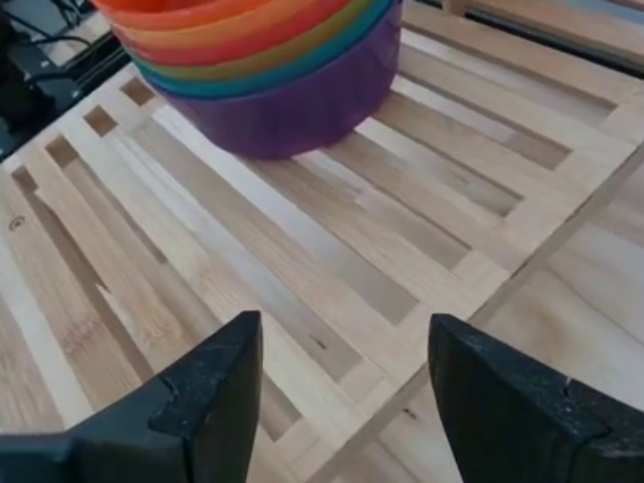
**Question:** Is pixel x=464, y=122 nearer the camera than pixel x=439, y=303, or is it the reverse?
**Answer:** Pixel x=439, y=303

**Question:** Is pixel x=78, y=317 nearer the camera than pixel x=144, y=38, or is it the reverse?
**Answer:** Pixel x=144, y=38

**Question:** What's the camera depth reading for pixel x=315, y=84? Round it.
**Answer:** 8 inches

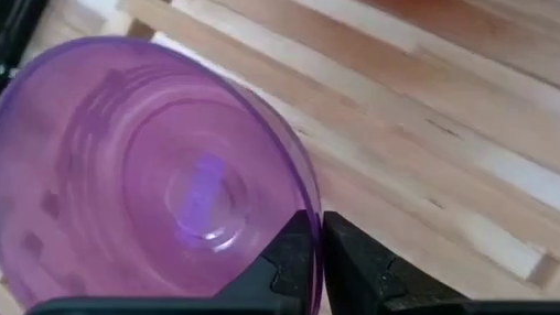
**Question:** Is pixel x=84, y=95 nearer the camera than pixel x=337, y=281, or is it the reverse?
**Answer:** Pixel x=337, y=281

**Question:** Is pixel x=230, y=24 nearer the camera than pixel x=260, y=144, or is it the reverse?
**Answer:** Pixel x=260, y=144

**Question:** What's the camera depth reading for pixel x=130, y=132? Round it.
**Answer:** 6 inches

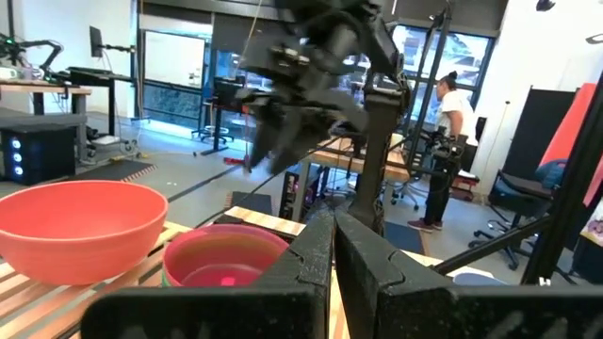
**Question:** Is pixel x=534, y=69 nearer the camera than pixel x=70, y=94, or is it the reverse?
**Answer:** Pixel x=70, y=94

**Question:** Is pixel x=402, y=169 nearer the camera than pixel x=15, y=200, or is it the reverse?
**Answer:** Pixel x=15, y=200

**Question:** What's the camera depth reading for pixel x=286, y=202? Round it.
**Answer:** 107 inches

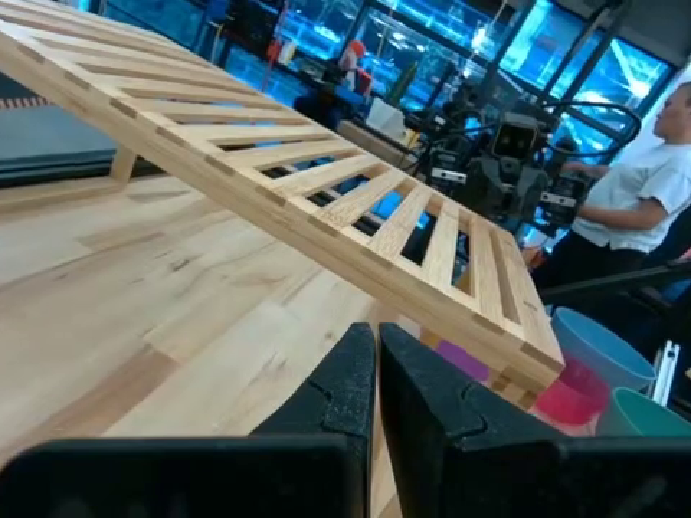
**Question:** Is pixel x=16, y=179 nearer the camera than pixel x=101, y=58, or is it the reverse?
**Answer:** Pixel x=101, y=58

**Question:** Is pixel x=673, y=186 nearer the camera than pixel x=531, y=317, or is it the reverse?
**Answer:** Pixel x=531, y=317

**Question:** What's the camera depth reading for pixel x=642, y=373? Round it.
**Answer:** 26 inches

